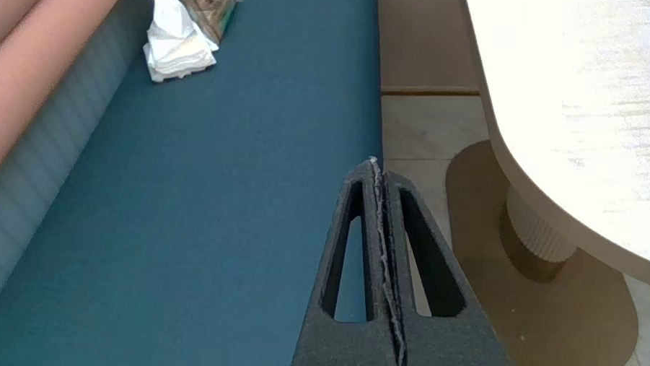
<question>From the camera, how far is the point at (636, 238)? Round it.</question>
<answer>Maybe 0.30m.</answer>
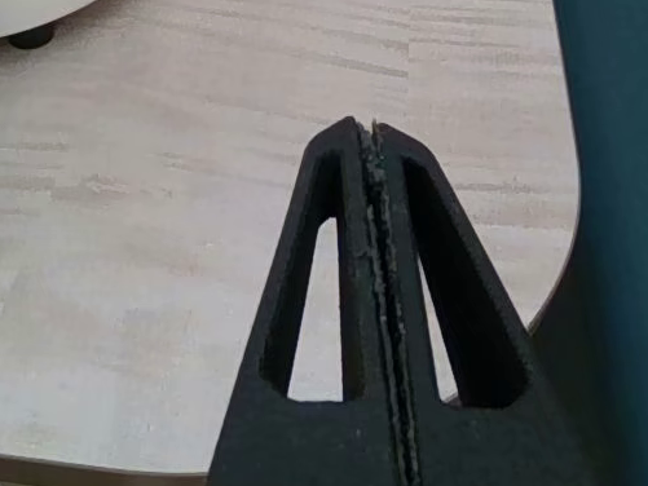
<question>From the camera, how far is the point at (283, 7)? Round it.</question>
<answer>Maybe 0.38m.</answer>
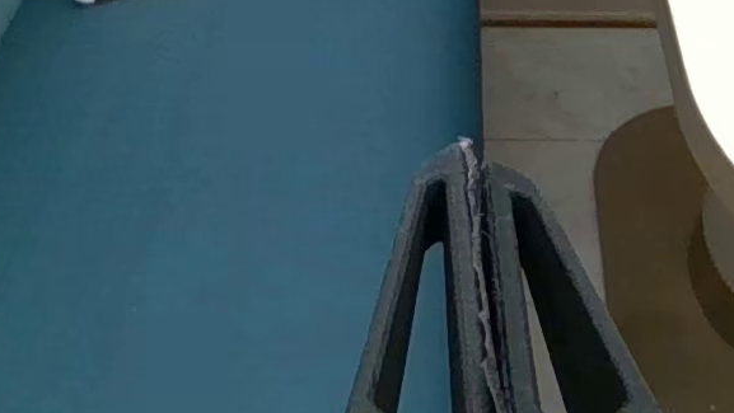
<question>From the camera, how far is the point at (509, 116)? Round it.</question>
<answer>Maybe 1.51m.</answer>
